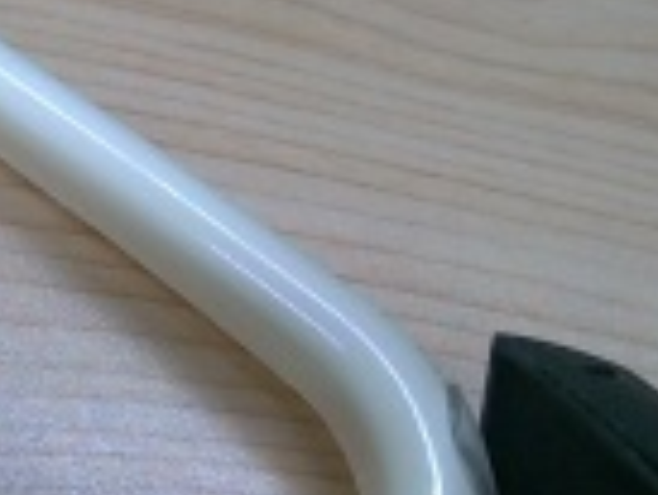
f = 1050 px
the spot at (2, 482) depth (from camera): 10 centimetres.
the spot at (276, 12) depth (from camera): 15 centimetres.
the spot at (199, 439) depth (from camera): 11 centimetres.
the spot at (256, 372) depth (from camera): 12 centimetres.
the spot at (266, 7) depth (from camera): 15 centimetres.
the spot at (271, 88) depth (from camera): 14 centimetres.
